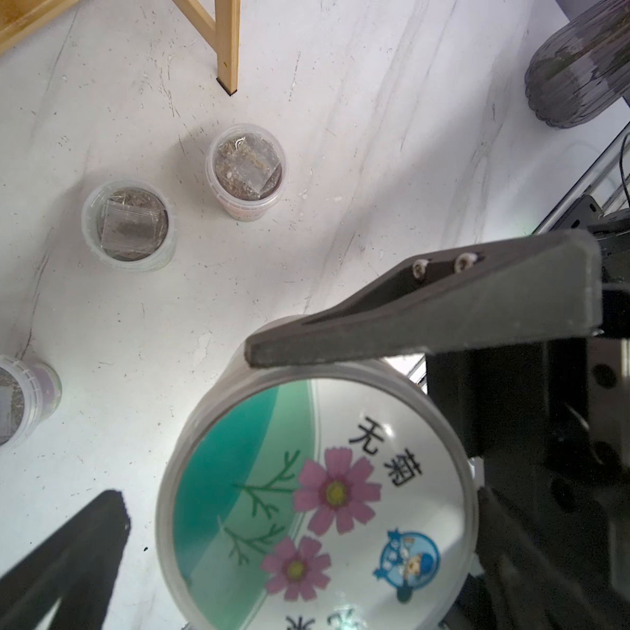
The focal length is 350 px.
Laterally, the seed container at (314,508) lies away from the gripper tips by 0.1 inches to the right.
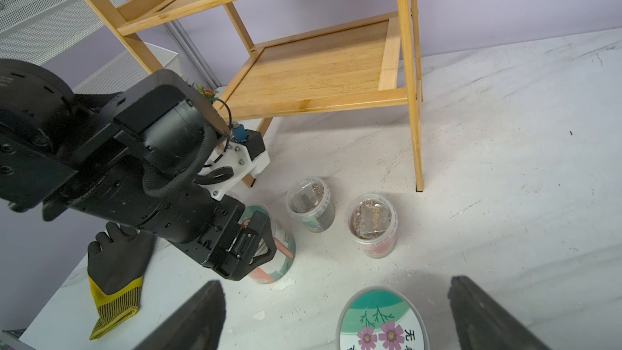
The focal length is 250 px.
Laterally, the cosmos-lidded jar lies away from the gripper tips by 1.7 inches to the right.
